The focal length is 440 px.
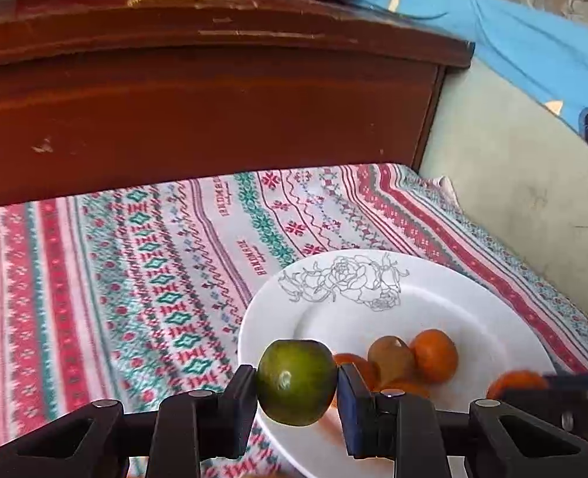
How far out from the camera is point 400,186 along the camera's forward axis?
46.5 cm

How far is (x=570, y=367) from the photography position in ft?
0.911

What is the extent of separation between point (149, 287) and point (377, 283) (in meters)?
0.162

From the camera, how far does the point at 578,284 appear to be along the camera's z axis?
0.347 m

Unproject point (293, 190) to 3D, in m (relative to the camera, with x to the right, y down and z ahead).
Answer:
(-0.001, -0.045, 0.406)

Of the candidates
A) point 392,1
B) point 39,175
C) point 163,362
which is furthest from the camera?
point 392,1

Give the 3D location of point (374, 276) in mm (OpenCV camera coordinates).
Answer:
(59, 28, 320)

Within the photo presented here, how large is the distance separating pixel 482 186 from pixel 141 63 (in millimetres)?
355

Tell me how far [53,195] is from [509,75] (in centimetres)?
43.1

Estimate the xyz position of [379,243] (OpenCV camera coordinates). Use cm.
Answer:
(7.4, 0.3, 37.5)

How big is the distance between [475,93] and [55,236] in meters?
0.426

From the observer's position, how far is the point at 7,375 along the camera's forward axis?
0.206 meters

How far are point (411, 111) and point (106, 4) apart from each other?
319mm

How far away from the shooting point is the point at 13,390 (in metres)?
0.198

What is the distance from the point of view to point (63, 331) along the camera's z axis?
240 mm

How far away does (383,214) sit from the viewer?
0.409 m

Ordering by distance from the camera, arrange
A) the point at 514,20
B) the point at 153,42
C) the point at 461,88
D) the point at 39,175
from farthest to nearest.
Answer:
1. the point at 461,88
2. the point at 514,20
3. the point at 39,175
4. the point at 153,42

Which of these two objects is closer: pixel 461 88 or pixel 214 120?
pixel 214 120

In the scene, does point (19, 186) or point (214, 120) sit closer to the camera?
point (19, 186)

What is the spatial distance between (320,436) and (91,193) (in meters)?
0.246

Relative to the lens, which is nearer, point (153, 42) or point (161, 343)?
point (161, 343)

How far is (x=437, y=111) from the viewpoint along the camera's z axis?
0.476m

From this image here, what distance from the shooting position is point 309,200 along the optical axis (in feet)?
1.304
